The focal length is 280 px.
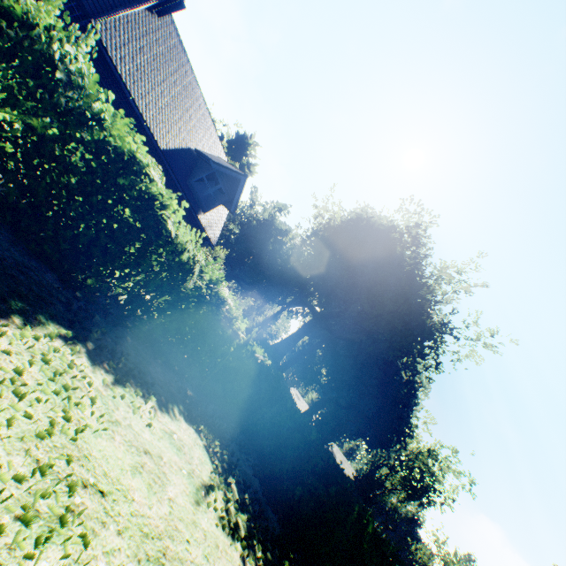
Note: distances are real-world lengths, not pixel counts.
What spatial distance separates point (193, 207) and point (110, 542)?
14.8 metres

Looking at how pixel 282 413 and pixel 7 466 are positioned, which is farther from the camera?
pixel 282 413

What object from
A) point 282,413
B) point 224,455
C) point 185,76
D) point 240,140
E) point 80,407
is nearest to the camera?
point 80,407

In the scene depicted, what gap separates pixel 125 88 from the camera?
11.2 meters

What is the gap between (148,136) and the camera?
41.9ft

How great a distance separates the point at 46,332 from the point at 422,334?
34056mm

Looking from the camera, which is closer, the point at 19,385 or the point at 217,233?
the point at 19,385

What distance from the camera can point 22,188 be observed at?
4.05 meters

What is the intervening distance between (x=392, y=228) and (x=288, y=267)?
15941 mm

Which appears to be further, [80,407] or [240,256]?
[240,256]

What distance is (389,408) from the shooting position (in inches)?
1770

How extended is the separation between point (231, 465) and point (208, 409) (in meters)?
1.91

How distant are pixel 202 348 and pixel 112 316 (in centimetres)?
254

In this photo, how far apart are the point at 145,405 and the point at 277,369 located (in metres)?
24.0

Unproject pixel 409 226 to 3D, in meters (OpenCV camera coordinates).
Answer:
(16.73, -7.40, 37.31)

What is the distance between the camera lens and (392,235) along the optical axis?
37.8 metres

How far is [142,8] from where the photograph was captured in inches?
459

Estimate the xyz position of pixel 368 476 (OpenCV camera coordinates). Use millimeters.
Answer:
(11563, 26182, 38344)

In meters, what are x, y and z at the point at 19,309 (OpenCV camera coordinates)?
(-3.15, 0.31, 3.38)

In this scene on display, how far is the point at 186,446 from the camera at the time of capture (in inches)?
213

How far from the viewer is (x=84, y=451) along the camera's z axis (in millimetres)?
2967

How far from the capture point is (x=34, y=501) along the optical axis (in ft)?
7.25

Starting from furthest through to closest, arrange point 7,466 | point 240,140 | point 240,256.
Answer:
point 240,256 → point 240,140 → point 7,466
